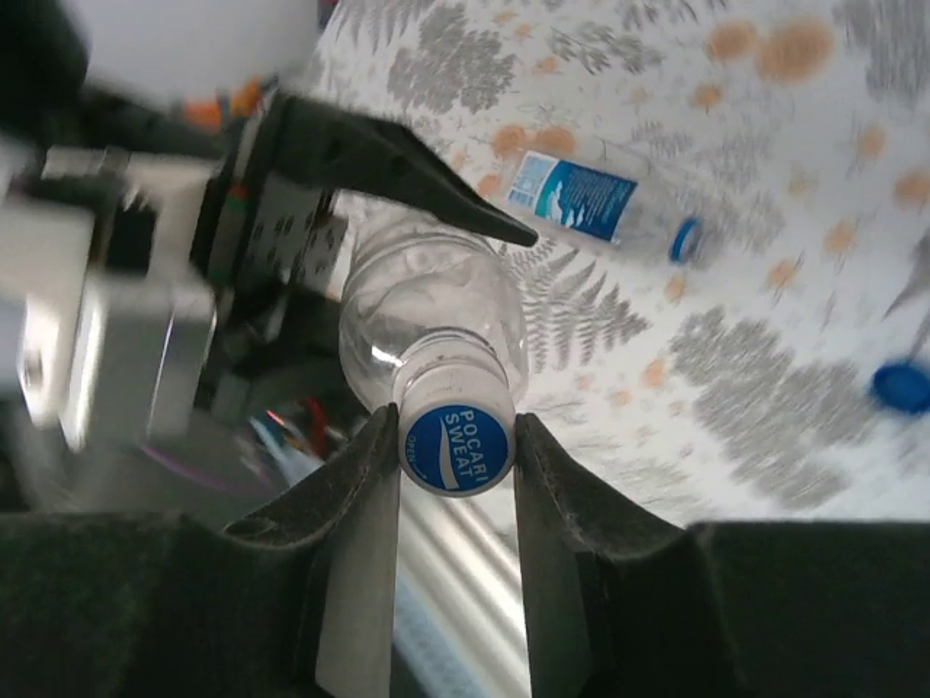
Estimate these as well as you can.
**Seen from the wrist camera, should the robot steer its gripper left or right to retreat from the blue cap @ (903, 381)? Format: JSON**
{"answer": "left"}

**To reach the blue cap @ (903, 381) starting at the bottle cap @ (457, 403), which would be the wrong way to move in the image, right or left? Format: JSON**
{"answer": "left"}

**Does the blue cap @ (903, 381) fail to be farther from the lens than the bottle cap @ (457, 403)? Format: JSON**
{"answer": "no"}

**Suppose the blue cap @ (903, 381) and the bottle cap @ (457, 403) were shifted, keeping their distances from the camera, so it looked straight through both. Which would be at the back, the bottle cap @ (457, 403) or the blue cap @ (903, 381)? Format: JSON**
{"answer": "the blue cap"}

